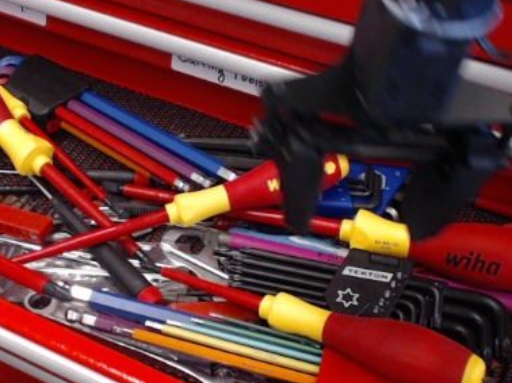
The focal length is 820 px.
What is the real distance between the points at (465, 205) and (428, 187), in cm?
2.0
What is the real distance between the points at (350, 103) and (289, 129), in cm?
2.4
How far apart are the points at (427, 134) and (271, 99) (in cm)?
6.6
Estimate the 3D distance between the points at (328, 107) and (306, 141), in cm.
1.6
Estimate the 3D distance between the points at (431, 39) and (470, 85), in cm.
6.0
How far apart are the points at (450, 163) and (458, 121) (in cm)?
2.2
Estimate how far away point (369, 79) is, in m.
0.29
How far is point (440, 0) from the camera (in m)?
0.25
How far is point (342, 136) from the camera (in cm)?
30.9
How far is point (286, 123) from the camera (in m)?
0.31
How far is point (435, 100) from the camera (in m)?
0.28
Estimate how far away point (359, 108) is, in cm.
29.2
